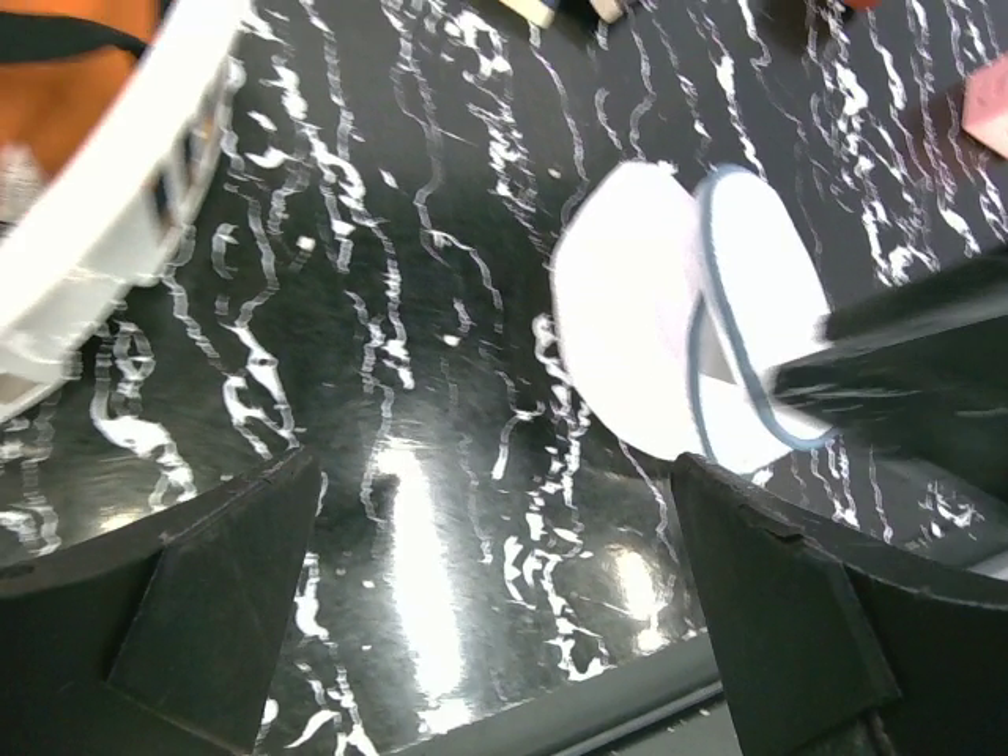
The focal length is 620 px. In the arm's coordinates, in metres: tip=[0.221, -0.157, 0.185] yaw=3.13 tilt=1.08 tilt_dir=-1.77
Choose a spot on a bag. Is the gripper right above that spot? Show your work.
Bag: pixel (71, 54)
Where the gripper would land: (382, 478)
Error right in the image ≈ -0.105 m
Error up in the image ≈ 0.095 m
Image right, in the arm's axes = (cos(yaw), sin(yaw)) = (cos(3.13), sin(3.13)) = (-1.000, 0.012)
Image up, in the arm's axes = (-sin(yaw), cos(yaw)) = (-0.012, -1.000)
Move = error right * image right + error up * image up = -0.105 * (-1.000, 0.012) + 0.095 * (-0.012, -1.000) = (0.104, -0.096) m
Goal = tip + move = (0.221, -0.157) + (0.104, -0.096) = (0.325, -0.253) m
Distance to move = sqrt(0.104^2 + (-0.096)^2) = 0.142 m
Lined up (within 0.02 m)? 0.142 >= 0.02, so no
